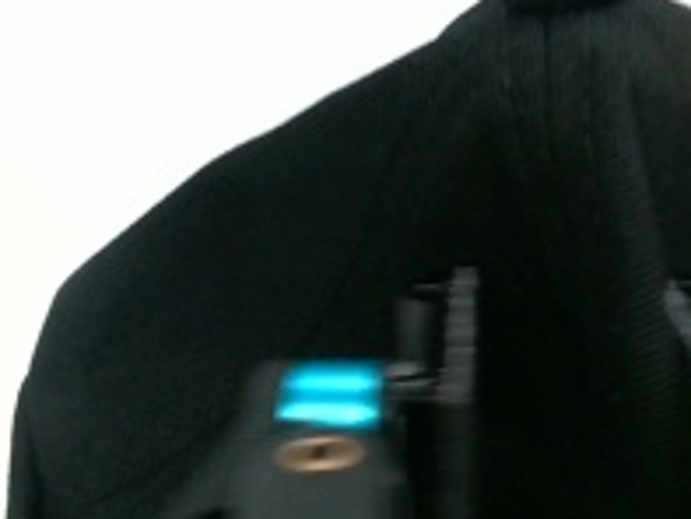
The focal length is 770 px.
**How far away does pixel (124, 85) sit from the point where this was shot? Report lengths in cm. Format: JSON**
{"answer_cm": 30.3}

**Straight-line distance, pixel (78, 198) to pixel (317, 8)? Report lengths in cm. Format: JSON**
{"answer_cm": 14.1}

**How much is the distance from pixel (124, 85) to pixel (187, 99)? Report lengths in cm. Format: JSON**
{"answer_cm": 2.7}

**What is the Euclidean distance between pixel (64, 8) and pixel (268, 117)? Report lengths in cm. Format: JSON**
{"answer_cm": 13.0}

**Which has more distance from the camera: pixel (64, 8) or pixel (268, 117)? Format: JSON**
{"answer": "pixel (64, 8)"}

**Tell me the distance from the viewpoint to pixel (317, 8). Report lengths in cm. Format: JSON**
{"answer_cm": 33.9}

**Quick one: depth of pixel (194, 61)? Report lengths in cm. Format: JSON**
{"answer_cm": 31.3}

